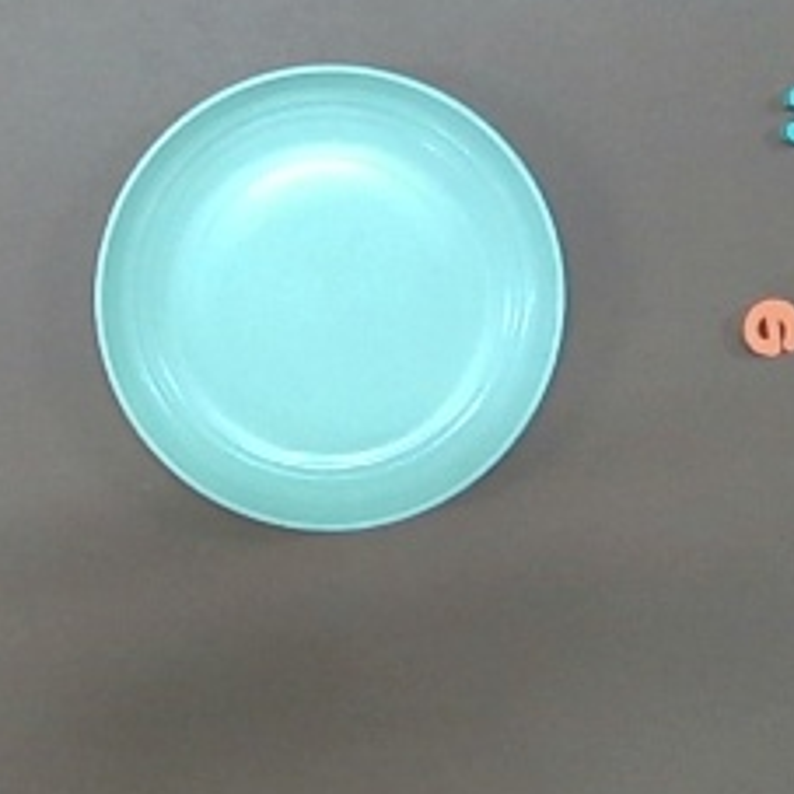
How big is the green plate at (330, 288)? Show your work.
Actual size ≈ 19.6 cm
Edge pixels: (96, 299), (561, 299)
Size in pixels = 561 - 96 = 465 px
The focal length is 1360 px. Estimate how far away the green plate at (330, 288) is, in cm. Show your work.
Distance = focal length · actual size / size in pixels = 1360 · 19.6 / 465 = 57.3 cm
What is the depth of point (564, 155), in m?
0.588
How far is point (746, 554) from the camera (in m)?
0.609
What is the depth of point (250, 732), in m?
0.619
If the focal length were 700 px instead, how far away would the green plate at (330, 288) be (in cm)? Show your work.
Distance = focal length · actual size / size in pixels = 700 · 19.6 / 465 = 29.5 cm
